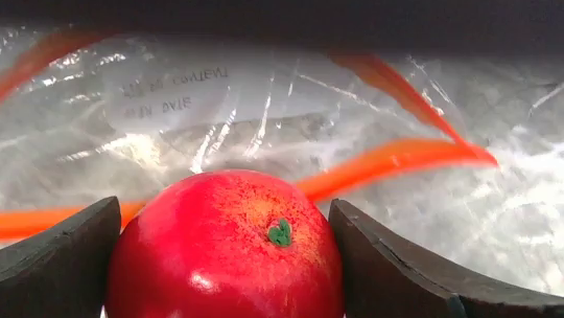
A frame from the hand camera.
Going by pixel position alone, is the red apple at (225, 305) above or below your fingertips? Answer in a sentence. The red apple at (225, 305) appears below the fingertips in the photo.
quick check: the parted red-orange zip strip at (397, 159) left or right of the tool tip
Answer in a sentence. Compared with the jaws, the parted red-orange zip strip at (397, 159) is off to the right.
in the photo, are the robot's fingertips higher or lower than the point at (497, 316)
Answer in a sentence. In the photo, the robot's fingertips appear higher than the point at (497, 316).
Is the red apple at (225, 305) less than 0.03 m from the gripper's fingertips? no
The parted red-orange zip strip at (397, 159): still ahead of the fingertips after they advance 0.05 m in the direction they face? no
